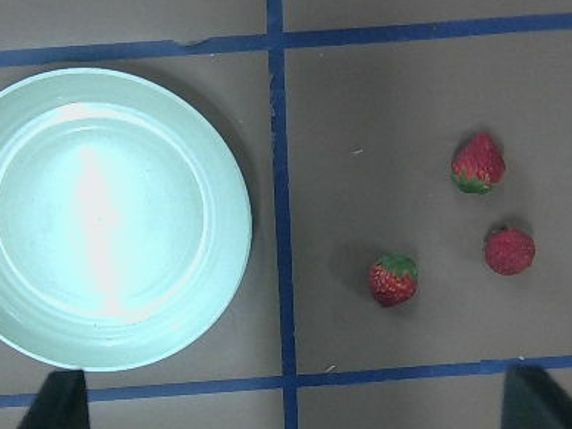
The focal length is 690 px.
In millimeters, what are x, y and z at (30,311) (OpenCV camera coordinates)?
(-170, 65, 449)

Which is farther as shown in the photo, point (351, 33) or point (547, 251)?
point (547, 251)

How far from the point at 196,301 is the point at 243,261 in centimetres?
4.4

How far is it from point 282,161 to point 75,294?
164 millimetres

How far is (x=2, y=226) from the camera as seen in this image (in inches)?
17.22

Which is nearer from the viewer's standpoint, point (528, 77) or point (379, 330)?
point (528, 77)

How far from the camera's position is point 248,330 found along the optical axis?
481 millimetres

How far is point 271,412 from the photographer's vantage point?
500 millimetres

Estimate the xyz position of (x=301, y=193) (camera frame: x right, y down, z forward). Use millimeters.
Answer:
(10, -14, 458)

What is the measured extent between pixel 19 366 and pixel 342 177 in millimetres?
260

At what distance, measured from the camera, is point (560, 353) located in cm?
50.7

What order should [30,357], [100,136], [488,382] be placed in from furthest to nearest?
[488,382] → [30,357] → [100,136]

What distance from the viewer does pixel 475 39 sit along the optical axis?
440 millimetres

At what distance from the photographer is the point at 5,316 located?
0.442 meters

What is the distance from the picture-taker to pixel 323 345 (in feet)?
1.606

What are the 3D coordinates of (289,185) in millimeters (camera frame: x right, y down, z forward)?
(2, -19, 455)

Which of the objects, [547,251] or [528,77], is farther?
[547,251]

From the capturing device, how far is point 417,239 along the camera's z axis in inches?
18.66

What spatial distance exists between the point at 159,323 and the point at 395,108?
0.688 feet

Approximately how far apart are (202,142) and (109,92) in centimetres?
6.4

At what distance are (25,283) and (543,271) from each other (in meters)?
0.352

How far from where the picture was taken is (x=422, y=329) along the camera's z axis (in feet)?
1.616

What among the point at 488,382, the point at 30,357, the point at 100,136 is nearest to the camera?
the point at 100,136
